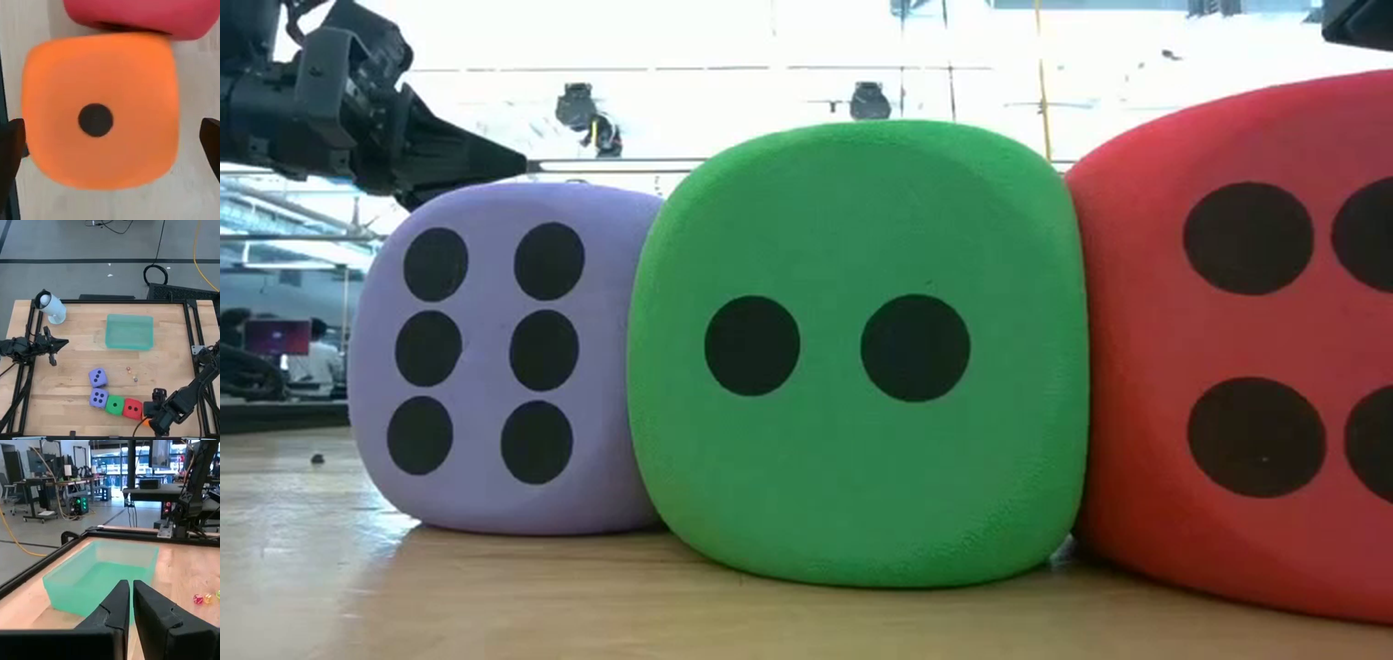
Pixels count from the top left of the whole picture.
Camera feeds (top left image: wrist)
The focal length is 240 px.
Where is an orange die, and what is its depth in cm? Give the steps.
Pixel: (99, 111)
Endpoints: (95, 35), (106, 189)
Apparent size = √((106 - 95)² + (189 - 35)²) = 154 px
Actual size ≈ 7.5 cm
Distance from the camera = focal length × actual size / apparent size = 240 × 7.5 / 154 = 11.7 cm
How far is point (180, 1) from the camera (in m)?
0.101
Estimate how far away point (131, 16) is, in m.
0.108
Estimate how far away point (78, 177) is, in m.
0.119
